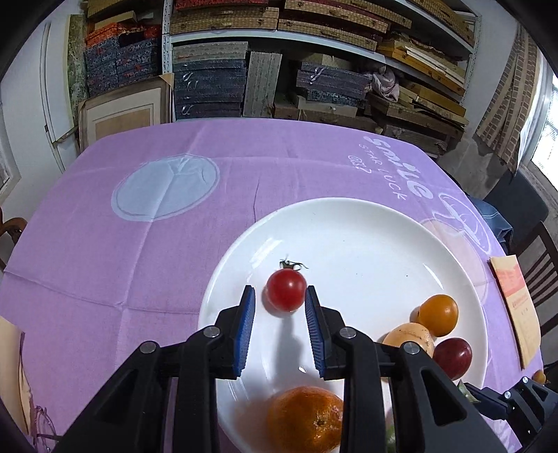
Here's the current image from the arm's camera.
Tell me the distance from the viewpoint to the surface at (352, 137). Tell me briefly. That's 44.9 cm.
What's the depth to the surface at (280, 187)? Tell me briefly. 27.5 cm, roughly.
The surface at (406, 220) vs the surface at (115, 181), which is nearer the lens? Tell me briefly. Going with the surface at (406, 220).
